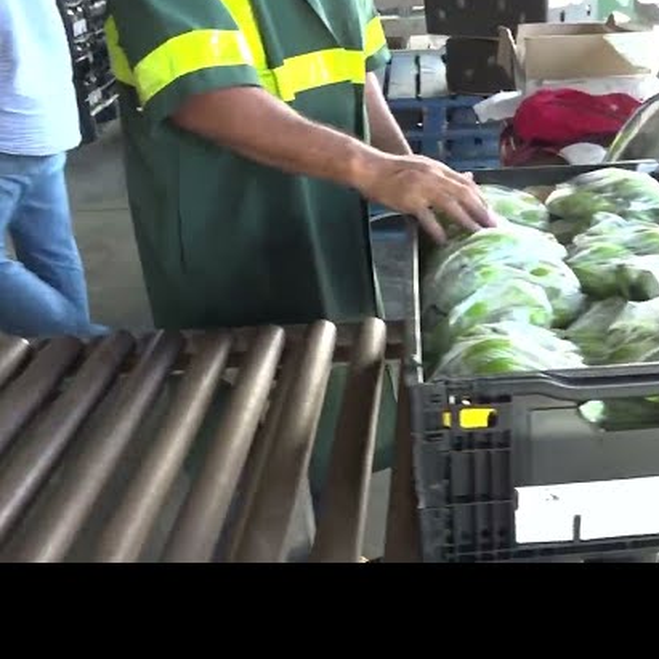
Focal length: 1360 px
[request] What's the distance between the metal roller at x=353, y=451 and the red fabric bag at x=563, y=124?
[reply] 1.15 m
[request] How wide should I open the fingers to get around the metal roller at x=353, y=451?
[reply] 0.04 m
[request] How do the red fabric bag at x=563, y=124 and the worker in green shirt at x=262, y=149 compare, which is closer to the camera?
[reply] the worker in green shirt
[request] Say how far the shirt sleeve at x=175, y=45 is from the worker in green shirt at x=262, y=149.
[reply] 0.16 m
